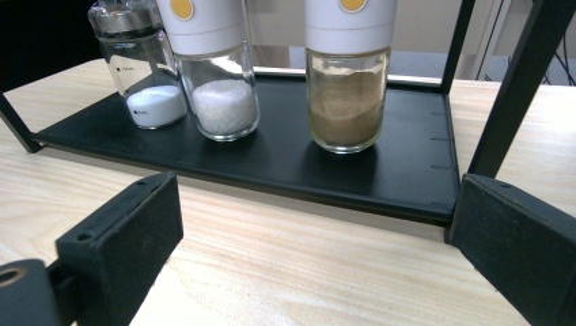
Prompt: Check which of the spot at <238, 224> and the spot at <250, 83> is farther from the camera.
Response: spot at <250, 83>

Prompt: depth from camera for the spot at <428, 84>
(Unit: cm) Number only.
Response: 32.0

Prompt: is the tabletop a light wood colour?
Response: yes, the tabletop looks like light wood.

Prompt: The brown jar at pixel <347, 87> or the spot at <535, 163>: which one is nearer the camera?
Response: brown jar at pixel <347, 87>

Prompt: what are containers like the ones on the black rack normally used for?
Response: storing seasonings

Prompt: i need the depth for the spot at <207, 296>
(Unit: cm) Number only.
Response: 16.2

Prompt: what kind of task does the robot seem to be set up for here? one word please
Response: grasping

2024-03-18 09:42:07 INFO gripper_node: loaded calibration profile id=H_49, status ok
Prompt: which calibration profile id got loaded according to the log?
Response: profile H_49

